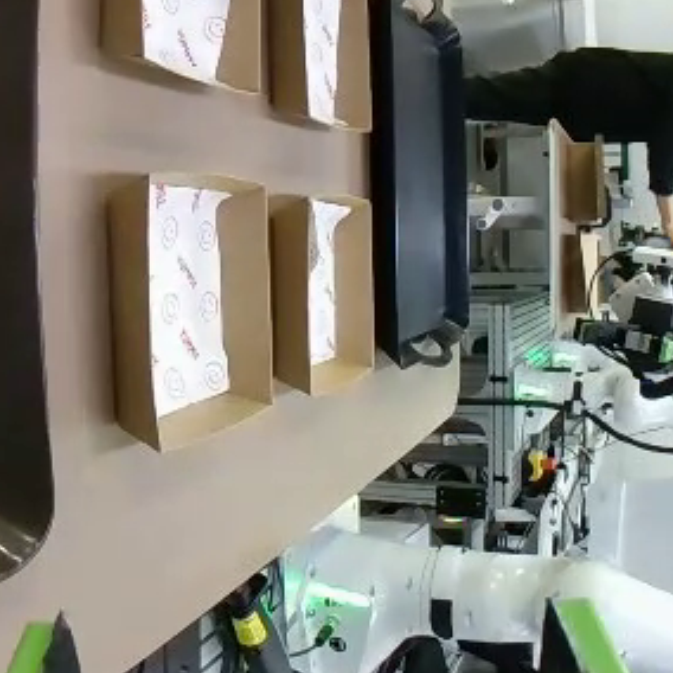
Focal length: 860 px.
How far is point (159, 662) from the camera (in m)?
0.71
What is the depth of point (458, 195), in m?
1.02
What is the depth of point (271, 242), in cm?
60.4
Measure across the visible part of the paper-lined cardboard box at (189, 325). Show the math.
Physical span ≈ 15.5 cm
Edges: (187, 173), (192, 441)
Span in the image = √((192 − 187)² + (441 − 173)²) = 268 px
